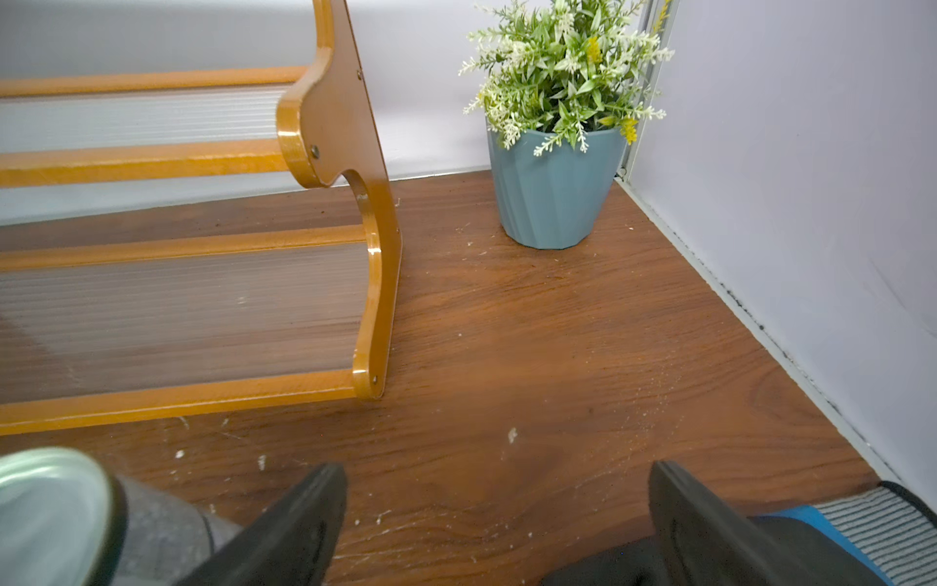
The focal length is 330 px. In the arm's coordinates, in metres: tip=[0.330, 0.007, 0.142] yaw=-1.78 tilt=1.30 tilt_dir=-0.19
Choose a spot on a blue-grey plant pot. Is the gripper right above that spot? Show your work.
Blue-grey plant pot: at (552, 192)
Spot straight below the gripper: (493, 576)
Error right in the picture ≈ 0.060 m
Error up in the picture ≈ 0.249 m
Picture right, in the arm's axes = (cos(yaw), sin(yaw)) = (cos(-1.78), sin(-1.78)) = (-0.208, -0.978)
Picture up, in the arm's axes = (-sin(yaw), cos(yaw)) = (0.978, -0.208)
Move = error right · picture right + error up · picture up = 0.060 · (-0.208, -0.978) + 0.249 · (0.978, -0.208) = (0.231, -0.110) m
Goal = tip + move = (0.330, 0.007) + (0.231, -0.110) = (0.561, -0.103) m
Distance to move = √(0.231² + (-0.110)²) = 0.256 m
Lined up (within 0.02 m)? 0.256 ≥ 0.02, so no
